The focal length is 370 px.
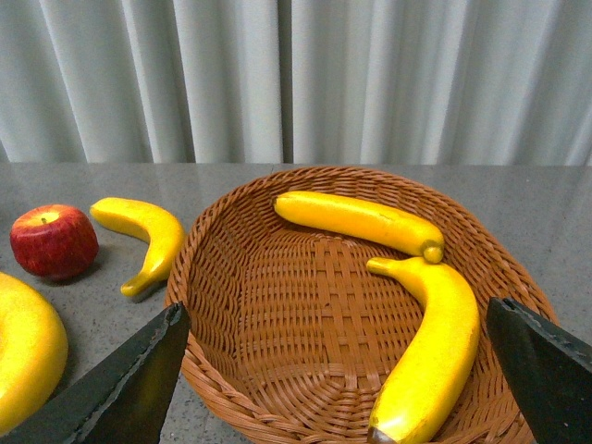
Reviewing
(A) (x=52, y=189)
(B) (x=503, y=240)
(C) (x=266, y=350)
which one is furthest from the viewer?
(A) (x=52, y=189)

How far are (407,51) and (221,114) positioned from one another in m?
0.313

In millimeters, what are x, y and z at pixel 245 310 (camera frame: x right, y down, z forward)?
(-42, 68, 300)

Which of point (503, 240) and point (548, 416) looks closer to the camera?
point (548, 416)

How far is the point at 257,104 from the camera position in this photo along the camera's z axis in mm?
599

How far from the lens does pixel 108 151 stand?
635 millimetres

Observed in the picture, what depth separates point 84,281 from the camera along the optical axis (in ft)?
1.149

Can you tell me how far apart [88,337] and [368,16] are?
1.784 feet

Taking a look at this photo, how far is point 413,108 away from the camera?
2.033ft

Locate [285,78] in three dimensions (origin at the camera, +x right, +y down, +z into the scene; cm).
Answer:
(-1.8, -23.7, 58.7)

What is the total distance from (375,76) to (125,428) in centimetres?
59.3

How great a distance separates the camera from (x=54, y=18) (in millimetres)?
523

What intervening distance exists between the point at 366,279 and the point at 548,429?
10.13 inches

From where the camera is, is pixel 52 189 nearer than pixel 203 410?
No

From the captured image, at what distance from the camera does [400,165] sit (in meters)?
0.639

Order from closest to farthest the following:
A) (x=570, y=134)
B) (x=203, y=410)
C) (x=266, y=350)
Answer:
(x=203, y=410), (x=266, y=350), (x=570, y=134)

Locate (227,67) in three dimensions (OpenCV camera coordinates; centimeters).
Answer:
(-11.1, -25.3, 58.5)

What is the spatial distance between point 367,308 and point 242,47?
1.484 ft

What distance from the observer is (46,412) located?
0.063 m

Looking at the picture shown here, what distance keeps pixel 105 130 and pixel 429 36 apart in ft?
1.785

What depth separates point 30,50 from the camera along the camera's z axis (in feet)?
1.886

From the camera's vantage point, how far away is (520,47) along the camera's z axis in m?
0.556
